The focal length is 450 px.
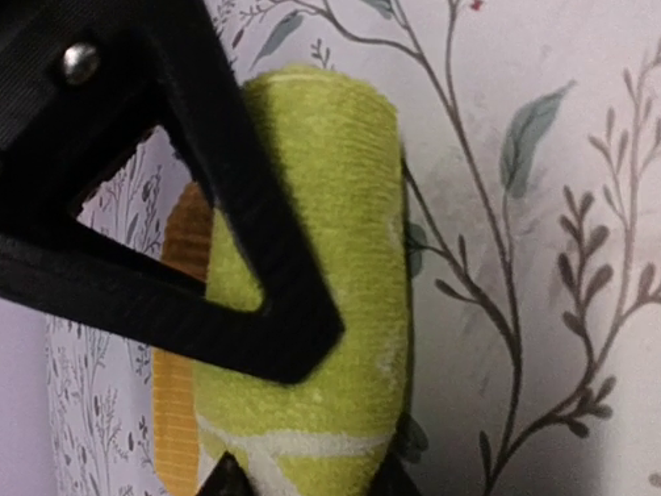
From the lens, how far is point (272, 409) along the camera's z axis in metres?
0.075

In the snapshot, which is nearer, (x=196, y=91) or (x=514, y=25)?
(x=196, y=91)

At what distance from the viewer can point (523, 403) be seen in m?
0.081

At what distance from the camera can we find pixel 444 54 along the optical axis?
101 millimetres

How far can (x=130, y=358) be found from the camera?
229 millimetres

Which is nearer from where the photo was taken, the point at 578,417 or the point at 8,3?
the point at 8,3

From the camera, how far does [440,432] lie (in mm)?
93

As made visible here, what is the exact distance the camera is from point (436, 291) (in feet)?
0.323

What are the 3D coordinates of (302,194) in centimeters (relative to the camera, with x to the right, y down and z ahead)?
(-0.5, -0.9, 7.8)

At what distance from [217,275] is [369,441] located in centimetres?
4.1

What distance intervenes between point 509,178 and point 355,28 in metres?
0.070

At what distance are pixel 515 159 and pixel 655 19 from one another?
4.3 cm

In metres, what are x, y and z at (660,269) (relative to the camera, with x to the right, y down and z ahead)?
(0.058, 0.004, 0.064)

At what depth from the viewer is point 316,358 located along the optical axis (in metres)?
0.077

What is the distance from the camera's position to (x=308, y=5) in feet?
0.470

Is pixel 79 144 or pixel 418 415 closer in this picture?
pixel 79 144

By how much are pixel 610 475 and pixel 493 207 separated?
59mm

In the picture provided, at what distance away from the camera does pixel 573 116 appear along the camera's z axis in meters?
0.078

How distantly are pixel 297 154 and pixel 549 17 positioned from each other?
6.4 cm

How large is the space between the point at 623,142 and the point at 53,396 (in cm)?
52.6

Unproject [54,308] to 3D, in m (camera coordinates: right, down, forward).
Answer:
(-0.041, 0.009, 0.058)

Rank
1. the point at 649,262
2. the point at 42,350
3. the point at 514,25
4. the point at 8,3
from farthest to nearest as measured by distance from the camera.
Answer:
the point at 42,350 > the point at 514,25 > the point at 649,262 > the point at 8,3

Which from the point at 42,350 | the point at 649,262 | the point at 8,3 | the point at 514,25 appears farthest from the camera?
the point at 42,350
